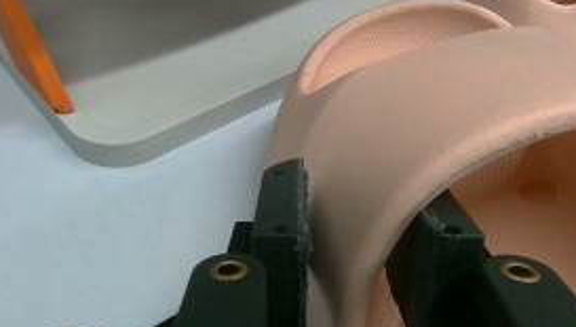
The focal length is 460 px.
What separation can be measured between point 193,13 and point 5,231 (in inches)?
5.90

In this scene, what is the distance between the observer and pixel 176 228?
0.538ft

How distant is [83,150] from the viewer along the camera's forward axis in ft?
0.588

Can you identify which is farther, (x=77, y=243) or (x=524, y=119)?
(x=77, y=243)

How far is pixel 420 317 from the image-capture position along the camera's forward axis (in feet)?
0.254

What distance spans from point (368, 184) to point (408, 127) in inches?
0.54

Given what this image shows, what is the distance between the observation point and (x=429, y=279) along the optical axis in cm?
7.4

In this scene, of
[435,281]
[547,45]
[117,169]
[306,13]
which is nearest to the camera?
[435,281]

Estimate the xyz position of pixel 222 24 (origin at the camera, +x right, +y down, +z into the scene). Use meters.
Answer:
(-0.035, -0.075, 0.250)

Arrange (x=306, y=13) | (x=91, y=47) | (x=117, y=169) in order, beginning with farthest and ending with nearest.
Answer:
(x=306, y=13)
(x=91, y=47)
(x=117, y=169)

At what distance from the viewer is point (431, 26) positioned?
17.7 cm

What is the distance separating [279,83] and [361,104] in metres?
0.118

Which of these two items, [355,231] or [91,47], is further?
[91,47]

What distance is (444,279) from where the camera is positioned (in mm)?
73

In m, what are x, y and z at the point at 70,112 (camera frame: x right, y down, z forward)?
(-0.086, -0.020, 0.185)

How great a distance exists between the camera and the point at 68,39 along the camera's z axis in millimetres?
224

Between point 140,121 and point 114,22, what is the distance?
8.2 cm

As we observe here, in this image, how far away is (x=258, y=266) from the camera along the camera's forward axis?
2.76 inches

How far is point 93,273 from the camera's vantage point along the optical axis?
14.9cm

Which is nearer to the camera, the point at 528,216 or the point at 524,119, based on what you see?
the point at 524,119

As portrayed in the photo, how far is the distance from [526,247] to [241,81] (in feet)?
0.456

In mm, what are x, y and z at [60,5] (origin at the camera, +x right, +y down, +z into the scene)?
(-120, -83, 246)

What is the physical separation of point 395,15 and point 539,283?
0.421 ft
